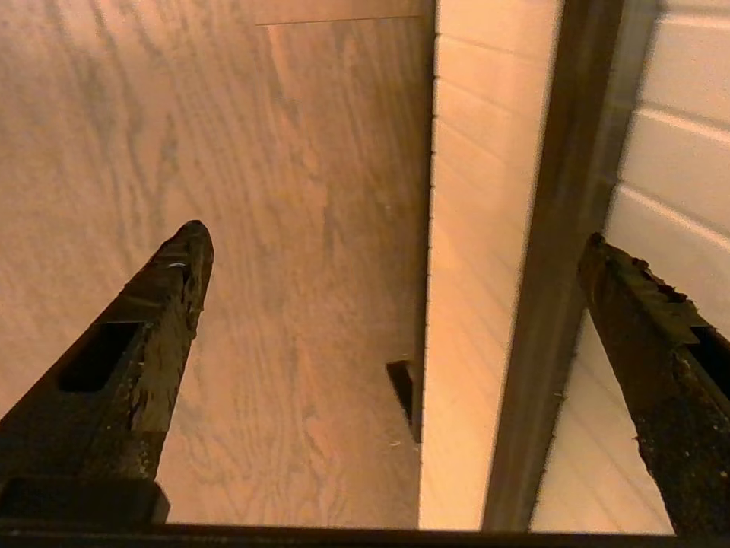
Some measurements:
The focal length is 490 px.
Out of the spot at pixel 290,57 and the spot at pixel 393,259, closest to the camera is the spot at pixel 290,57.
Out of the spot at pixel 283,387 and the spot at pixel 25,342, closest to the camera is the spot at pixel 25,342.
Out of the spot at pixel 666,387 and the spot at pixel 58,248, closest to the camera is the spot at pixel 666,387.
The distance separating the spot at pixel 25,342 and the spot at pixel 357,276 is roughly 30 centimetres.
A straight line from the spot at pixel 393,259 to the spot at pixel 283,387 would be 18 centimetres long.
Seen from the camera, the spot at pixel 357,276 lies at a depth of 48 centimetres.
